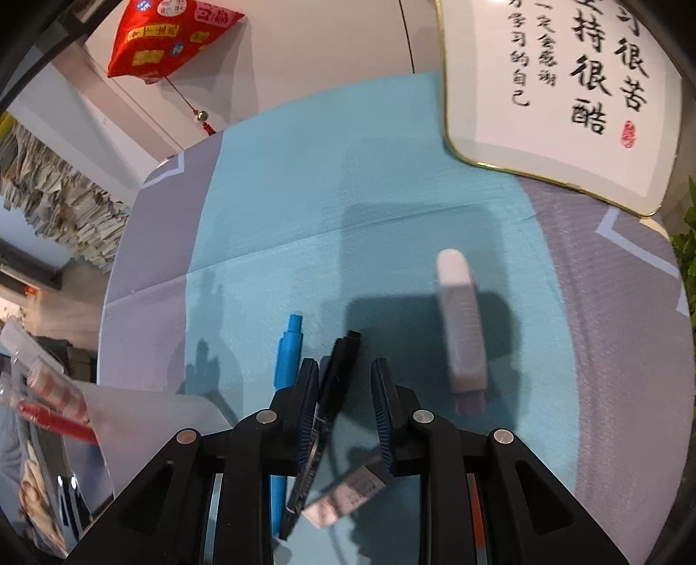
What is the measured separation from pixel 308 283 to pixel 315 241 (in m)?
0.028

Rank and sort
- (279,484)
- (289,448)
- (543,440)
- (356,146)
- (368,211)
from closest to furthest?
(289,448) < (543,440) < (279,484) < (368,211) < (356,146)

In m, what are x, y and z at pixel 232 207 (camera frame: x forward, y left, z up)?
(0.197, 0.094, 0.074)

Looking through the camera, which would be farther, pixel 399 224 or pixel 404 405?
pixel 399 224

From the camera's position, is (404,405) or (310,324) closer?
(404,405)

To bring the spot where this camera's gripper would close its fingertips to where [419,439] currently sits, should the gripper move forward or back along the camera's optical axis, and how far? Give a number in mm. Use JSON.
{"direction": "back", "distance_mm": 58}

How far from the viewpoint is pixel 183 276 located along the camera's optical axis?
19.0cm

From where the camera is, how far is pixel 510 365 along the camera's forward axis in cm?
11.4

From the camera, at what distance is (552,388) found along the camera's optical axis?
10.4 centimetres

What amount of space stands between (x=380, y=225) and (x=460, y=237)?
0.048 metres

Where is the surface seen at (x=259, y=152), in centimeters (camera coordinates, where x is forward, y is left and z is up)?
(21.2, 8.0, 13.2)

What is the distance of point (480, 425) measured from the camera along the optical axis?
0.110m

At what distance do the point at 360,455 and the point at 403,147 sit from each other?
199 millimetres

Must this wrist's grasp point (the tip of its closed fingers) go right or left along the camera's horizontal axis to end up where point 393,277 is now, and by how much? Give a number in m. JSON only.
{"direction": "right", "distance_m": 0.025}

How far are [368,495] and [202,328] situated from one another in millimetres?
149

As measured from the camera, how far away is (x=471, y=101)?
0.383ft

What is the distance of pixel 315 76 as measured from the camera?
348 mm

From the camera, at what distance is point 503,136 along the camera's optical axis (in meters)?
0.125

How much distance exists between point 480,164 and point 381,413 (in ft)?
0.524

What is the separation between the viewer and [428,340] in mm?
130

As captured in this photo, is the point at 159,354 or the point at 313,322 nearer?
the point at 313,322

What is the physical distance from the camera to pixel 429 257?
0.142 meters

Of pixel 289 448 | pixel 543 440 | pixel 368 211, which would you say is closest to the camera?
pixel 289 448

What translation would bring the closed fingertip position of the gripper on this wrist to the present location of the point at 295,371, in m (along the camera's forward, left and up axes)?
(0.012, 0.029, -0.004)

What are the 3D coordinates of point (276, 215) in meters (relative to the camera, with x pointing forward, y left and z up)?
(0.180, 0.050, 0.058)

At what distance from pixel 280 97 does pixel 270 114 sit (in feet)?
0.770

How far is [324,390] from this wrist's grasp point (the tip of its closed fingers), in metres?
0.017
